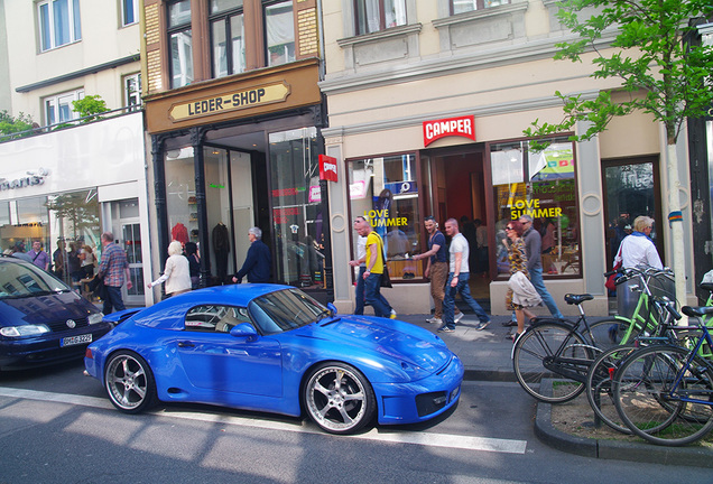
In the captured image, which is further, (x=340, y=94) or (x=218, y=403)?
(x=340, y=94)

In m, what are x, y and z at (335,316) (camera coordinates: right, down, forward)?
(-0.24, 0.85, 5.85)

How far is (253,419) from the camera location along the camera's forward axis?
5.17 metres

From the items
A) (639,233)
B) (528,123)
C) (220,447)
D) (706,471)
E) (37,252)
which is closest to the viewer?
(706,471)

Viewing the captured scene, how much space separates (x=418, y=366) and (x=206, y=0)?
464 inches

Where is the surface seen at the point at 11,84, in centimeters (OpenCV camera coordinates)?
(-1200, -548, 1781)

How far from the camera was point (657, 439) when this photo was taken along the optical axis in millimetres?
3812

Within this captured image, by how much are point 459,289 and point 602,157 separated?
3.65m

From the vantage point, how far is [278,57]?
1203 centimetres

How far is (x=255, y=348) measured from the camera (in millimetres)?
4906

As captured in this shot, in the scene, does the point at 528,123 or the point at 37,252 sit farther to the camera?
the point at 37,252

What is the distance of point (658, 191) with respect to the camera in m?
9.16

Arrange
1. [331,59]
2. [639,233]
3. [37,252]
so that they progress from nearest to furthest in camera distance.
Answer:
[639,233] < [331,59] < [37,252]

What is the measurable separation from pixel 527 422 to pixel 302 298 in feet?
9.03

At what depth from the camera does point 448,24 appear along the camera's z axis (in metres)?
9.89

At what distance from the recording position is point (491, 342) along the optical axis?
768 centimetres

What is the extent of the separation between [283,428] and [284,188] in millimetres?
8006

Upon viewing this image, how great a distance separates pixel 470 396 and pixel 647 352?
217 centimetres

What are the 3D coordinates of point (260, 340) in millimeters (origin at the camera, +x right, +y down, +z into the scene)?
(-928, 949, 4953)

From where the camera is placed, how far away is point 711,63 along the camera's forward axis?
459cm

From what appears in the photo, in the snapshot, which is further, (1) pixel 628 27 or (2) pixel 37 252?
(2) pixel 37 252

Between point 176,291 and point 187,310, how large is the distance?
396cm

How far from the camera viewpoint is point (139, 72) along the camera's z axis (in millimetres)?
14875
